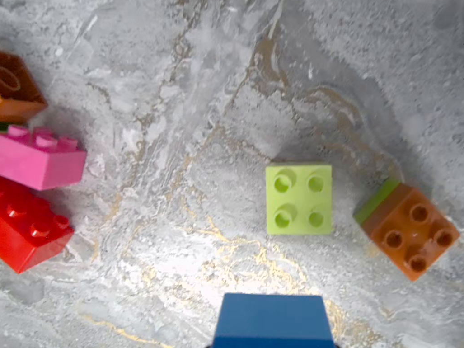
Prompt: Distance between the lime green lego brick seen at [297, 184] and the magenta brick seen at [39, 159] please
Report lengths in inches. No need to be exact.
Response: Close to 5 in.

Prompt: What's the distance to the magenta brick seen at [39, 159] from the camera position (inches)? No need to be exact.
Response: Its depth is about 6 in.

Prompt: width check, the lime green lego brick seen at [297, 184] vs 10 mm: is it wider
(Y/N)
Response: Y

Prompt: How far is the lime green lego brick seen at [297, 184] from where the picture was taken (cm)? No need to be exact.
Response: 14 cm.

